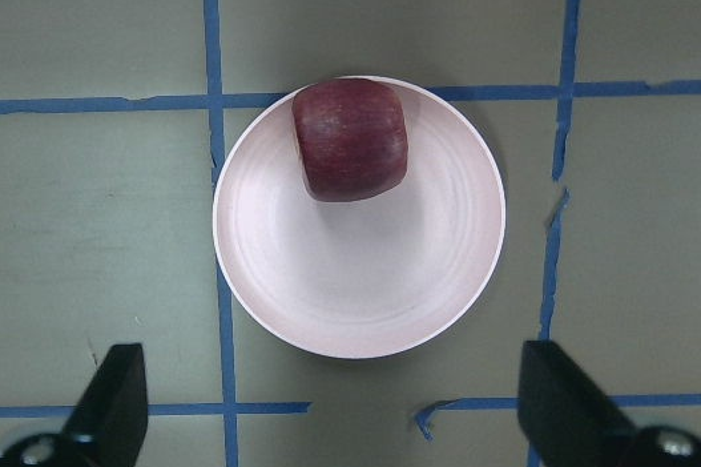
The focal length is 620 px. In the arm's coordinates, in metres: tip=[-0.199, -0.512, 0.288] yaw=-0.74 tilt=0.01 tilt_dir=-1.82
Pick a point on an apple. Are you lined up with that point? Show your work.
Apple: pixel (347, 117)
Going straight down, the gripper lands at: (312, 193)
Gap right in the image ≈ 0.020 m
Gap up in the image ≈ 0.047 m
Image right, in the arm's axes = (cos(yaw), sin(yaw)) = (cos(-0.74), sin(-0.74)) = (0.738, -0.674)
Image up, in the arm's axes = (-sin(yaw), cos(yaw)) = (0.674, 0.738)
Move = gap right * image right + gap up * image up = 0.020 * (0.738, -0.674) + 0.047 * (0.674, 0.738) = (0.046, 0.021) m
Target = tip + move = (-0.199, -0.512) + (0.046, 0.021) = (-0.153, -0.491) m
Length of the move = sqrt(0.046^2 + 0.021^2) = 0.051 m
Lined up (within 0.02 m)? 0.051 >= 0.02, so no
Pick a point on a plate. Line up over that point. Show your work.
Plate: pixel (357, 280)
Going straight down, the gripper lands at: (312, 193)
Gap right in the image ≈ 0.034 m
Gap up in the image ≈ -0.076 m
Image right, in the arm's axes = (cos(yaw), sin(yaw)) = (cos(-0.74), sin(-0.74)) = (0.738, -0.674)
Image up, in the arm's axes = (-sin(yaw), cos(yaw)) = (0.674, 0.738)
Move = gap right * image right + gap up * image up = 0.034 * (0.738, -0.674) + (-0.076) * (0.674, 0.738) = (-0.026, -0.079) m
Target = tip + move = (-0.199, -0.512) + (-0.026, -0.079) = (-0.225, -0.591) m
Length of the move = sqrt((-0.026)^2 + (-0.079)^2) = 0.083 m
Lined up already (within 0.02 m)? 0.083 >= 0.02, so no
